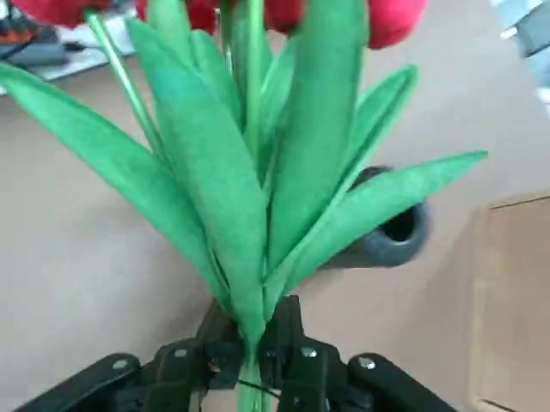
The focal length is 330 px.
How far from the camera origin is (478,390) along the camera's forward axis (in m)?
0.506

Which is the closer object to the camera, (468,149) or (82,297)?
(82,297)

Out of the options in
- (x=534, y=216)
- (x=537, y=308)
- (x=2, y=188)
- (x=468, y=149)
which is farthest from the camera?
(x=468, y=149)

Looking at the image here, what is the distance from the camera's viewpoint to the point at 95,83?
426mm

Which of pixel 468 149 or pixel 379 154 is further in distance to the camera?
pixel 468 149

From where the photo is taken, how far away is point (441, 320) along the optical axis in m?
0.527

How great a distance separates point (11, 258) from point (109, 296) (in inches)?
4.27

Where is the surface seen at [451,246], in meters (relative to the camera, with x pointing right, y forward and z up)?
(0.298, 0.566, -0.064)

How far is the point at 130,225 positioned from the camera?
404 mm

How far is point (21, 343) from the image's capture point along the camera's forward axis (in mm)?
345

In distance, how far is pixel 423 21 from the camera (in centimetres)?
66.2

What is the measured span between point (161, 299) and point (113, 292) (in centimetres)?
5.5

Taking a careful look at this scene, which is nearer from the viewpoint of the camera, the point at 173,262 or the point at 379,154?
the point at 173,262

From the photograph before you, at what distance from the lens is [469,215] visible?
1.951ft

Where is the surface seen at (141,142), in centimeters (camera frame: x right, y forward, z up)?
(-17.7, 43.1, 8.8)

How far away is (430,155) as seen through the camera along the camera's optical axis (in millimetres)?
593

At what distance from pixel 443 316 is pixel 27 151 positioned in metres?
0.624

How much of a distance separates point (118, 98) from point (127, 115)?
0.086ft

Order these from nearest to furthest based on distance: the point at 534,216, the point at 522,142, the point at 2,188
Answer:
the point at 2,188 < the point at 534,216 < the point at 522,142

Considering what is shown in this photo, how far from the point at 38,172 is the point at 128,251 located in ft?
0.450

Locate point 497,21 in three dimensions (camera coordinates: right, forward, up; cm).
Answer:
(49.5, 74.3, 42.4)

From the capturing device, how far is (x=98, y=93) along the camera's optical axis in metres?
0.425

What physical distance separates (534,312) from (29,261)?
2.130 feet
